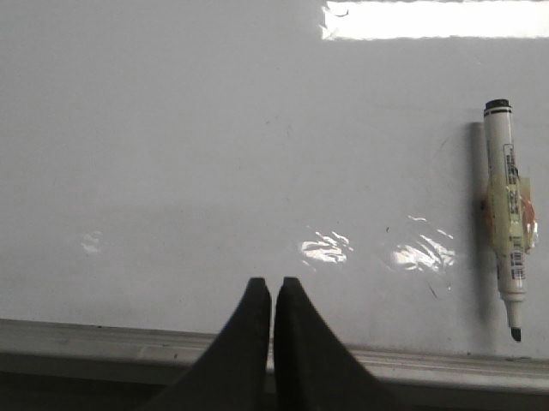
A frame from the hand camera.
Is the spot at pixel (491, 211) less than 0.1 meters from the camera? True or false? Answer: false
Q: distance between the spot at pixel (458, 26) and the spot at pixel (122, 61)? A rough figure will do. Use a full sentence. Answer: A straight line from the spot at pixel (458, 26) to the spot at pixel (122, 61) would be 0.21 meters long.
What depth does the camera see the spot at pixel (160, 134) at? A rough figure will do. Use a full sentence. Answer: Relative to the camera, the spot at pixel (160, 134) sits at a depth of 0.26 meters.
